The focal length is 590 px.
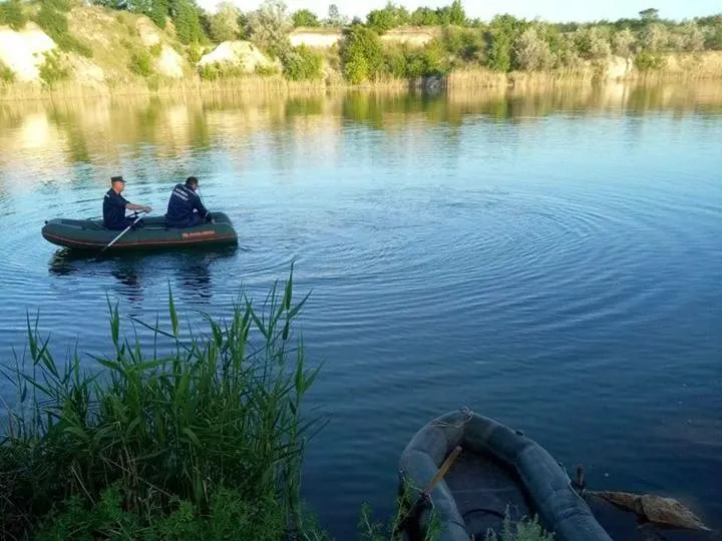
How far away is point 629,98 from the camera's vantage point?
4694 centimetres

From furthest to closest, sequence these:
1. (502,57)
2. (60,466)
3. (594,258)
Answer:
(502,57)
(594,258)
(60,466)

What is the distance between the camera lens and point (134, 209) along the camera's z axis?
13.8 metres

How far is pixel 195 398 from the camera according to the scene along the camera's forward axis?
4.68 m

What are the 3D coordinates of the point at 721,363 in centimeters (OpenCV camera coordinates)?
(522, 134, 856)

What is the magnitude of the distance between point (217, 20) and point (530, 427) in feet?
253

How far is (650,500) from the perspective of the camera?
565cm

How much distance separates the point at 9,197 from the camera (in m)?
19.2

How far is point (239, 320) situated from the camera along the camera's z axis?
518 cm

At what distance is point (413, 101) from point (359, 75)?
60.7 feet

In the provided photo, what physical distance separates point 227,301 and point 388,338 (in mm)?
3336

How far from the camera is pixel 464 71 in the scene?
64.5 meters

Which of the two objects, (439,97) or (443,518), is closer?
(443,518)

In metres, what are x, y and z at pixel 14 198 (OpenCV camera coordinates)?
(-11.15, -2.31, 19.03)

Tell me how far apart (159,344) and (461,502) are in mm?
5477

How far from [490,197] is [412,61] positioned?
5288 centimetres

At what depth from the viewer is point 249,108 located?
46.8 m

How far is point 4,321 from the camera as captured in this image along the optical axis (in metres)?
10.2

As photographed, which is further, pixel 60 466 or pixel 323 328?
pixel 323 328

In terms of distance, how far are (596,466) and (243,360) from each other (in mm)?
4154

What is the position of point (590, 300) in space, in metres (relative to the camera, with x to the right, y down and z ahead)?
(4.13, 0.53, 10.66)

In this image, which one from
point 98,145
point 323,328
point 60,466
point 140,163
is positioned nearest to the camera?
point 60,466
